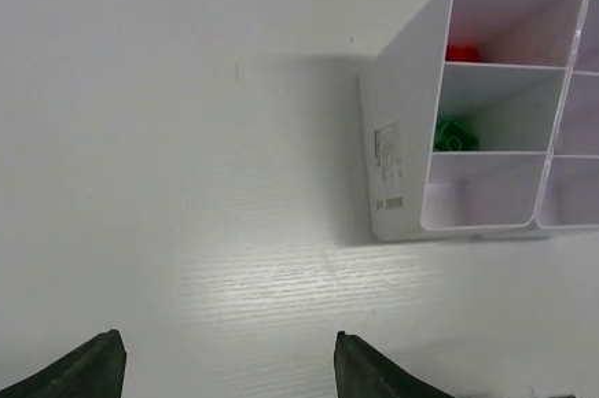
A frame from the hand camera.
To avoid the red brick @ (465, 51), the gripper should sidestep left.
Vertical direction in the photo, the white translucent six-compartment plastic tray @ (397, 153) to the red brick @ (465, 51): up.
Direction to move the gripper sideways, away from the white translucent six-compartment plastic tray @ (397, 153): left.
